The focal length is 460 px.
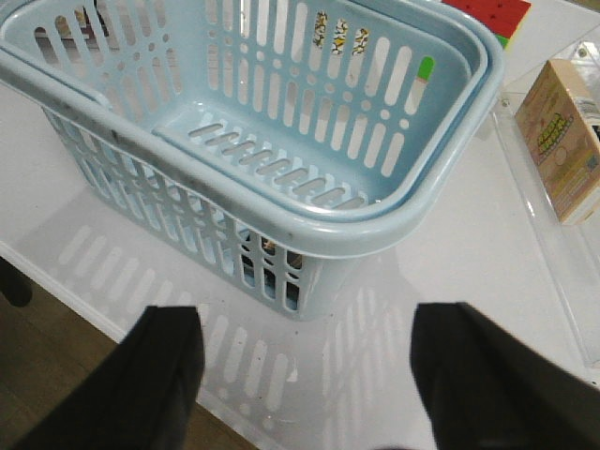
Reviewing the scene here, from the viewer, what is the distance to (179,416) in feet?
0.29

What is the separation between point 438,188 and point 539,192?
30.5 cm

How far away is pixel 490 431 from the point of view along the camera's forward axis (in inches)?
2.83

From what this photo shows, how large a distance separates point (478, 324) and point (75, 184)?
17.11 inches

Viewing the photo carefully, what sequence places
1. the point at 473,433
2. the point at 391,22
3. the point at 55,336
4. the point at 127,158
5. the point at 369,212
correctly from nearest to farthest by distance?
the point at 473,433
the point at 369,212
the point at 127,158
the point at 391,22
the point at 55,336

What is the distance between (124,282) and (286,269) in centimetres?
16.7

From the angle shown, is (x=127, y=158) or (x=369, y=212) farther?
(x=127, y=158)

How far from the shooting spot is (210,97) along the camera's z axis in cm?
50.9

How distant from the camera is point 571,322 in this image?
1.328 feet

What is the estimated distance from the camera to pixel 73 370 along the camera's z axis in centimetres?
112.3

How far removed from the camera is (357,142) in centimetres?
46.4

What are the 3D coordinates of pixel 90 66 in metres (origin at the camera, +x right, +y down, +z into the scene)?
(-0.170, -0.122, 0.383)

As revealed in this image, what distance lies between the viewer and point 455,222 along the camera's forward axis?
45.9 centimetres

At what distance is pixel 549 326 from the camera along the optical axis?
40.1 cm

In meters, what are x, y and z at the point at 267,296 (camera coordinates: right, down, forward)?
(-0.024, 0.066, 0.367)

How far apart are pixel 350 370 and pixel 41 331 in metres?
1.07

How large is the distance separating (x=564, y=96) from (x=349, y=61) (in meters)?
0.23

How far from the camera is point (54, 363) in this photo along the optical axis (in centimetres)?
113.0

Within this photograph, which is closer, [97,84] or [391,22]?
[391,22]

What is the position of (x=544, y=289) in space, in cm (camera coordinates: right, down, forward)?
(22.4, 6.8, 42.2)

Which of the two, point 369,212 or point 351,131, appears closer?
point 369,212

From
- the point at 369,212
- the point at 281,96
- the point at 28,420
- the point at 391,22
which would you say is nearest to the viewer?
the point at 369,212
